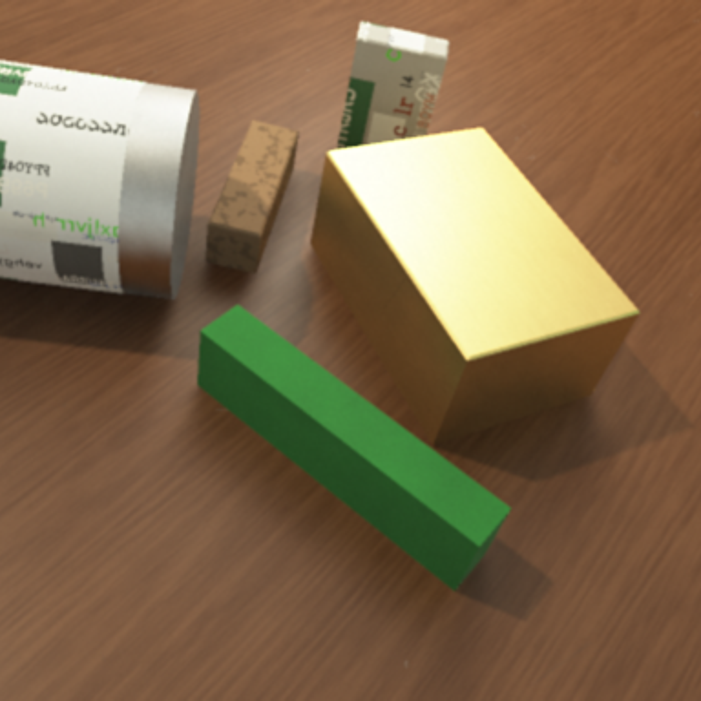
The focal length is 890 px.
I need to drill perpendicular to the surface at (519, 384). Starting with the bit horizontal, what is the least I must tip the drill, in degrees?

approx. 0 degrees

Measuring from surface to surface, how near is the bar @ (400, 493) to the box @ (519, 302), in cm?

approx. 1.9 cm

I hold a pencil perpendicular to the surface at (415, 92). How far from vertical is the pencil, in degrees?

approx. 90 degrees

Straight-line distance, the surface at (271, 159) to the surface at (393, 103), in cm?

approx. 5.4 cm

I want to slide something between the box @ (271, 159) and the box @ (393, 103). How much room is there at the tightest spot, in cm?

approx. 2.0 cm

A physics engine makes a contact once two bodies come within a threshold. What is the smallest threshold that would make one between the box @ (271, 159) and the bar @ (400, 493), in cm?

approx. 3.9 cm

